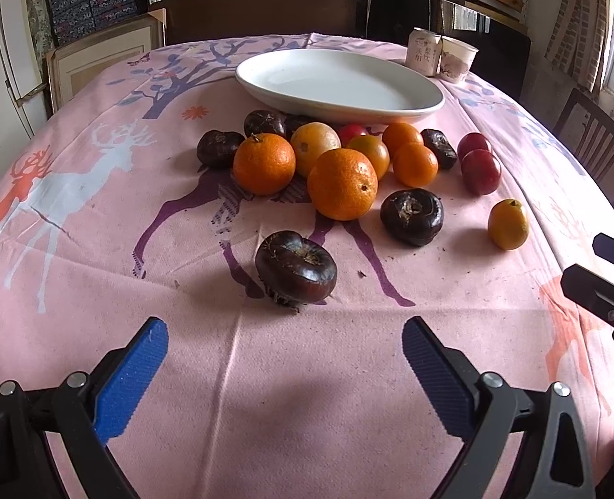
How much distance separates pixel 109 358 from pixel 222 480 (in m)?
0.073

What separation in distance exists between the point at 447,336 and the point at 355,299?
5.8cm

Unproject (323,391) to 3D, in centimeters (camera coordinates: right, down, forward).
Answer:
(0.9, 6.6, 12.1)

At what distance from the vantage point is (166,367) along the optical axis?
0.122 metres

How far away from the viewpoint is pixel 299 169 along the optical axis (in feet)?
0.678

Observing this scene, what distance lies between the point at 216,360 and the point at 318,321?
0.056m

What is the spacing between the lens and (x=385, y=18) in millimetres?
2038

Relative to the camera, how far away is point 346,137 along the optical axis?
0.223 m

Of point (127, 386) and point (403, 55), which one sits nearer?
point (127, 386)

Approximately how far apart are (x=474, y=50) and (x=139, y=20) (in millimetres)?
1222

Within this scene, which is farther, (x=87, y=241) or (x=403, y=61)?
(x=403, y=61)

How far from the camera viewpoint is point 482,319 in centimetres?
14.6

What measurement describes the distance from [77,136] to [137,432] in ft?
1.112

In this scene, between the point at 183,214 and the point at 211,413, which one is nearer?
the point at 211,413

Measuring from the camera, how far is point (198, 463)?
0.094 metres

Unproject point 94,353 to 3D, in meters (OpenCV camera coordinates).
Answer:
(-0.117, 0.060, 0.120)

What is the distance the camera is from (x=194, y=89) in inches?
12.89

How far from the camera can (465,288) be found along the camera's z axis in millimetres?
161

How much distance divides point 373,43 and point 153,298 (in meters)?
0.707

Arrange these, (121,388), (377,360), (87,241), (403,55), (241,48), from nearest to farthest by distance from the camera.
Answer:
(121,388) → (377,360) → (87,241) → (241,48) → (403,55)

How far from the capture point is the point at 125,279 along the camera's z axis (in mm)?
152

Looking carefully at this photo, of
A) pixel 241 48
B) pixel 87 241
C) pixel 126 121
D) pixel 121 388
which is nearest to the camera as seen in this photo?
pixel 121 388

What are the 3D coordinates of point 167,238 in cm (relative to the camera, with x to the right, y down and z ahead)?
(-9.3, -0.7, 17.5)
